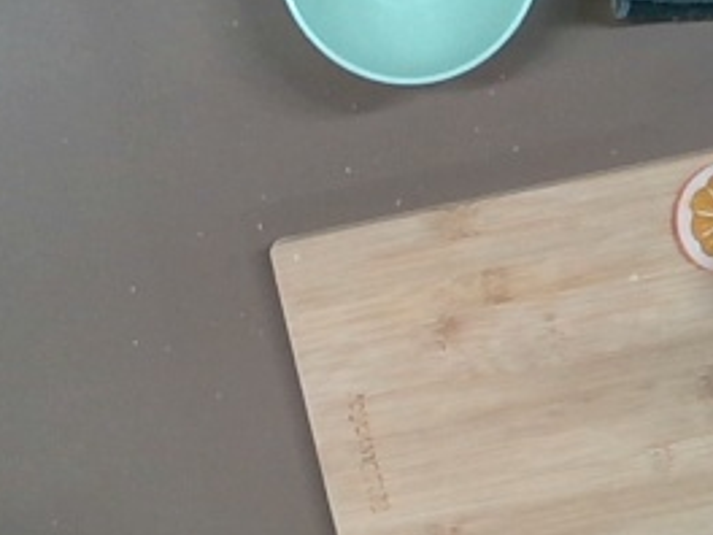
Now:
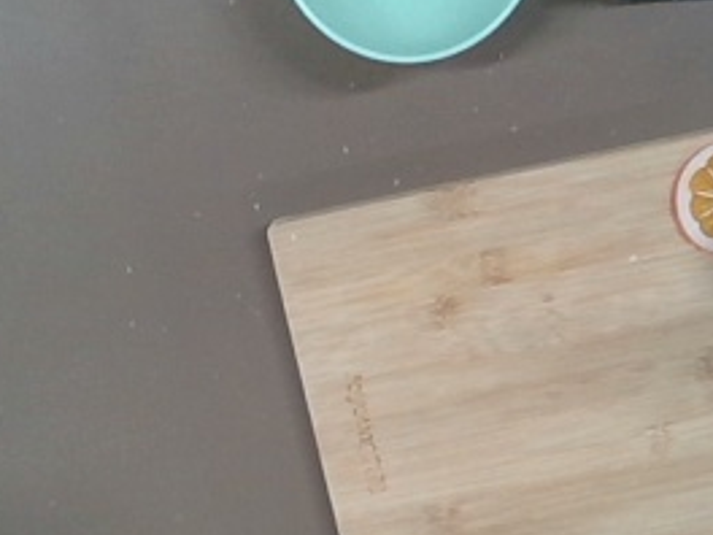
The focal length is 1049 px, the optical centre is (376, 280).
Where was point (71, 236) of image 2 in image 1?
[75, 256]
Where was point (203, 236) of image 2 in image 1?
[207, 256]
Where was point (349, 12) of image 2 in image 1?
[352, 34]
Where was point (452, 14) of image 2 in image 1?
[453, 36]
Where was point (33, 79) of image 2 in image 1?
[38, 100]
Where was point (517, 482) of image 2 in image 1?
[519, 501]
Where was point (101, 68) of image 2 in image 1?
[105, 90]
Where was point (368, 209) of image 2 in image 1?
[370, 229]
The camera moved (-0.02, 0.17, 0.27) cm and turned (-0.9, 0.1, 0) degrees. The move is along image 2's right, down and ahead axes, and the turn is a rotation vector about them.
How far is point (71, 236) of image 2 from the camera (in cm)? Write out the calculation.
Same point in image 1: (75, 256)
Lens distortion: small
Without the rotation = (75, 256) rotated by (0.9, -0.1, 0) degrees = (73, 239)
Shift in y = 239 - 236 = 3 px, too small to triangulate
Depth ≈ 54.9 cm
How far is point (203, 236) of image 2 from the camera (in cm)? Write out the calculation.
Same point in image 1: (207, 256)
Lens distortion: small
Without the rotation = (207, 256) rotated by (0.9, -0.1, 0) degrees = (205, 239)
Shift in y = 239 - 236 = 3 px, too small to triangulate
Depth ≈ 54.9 cm
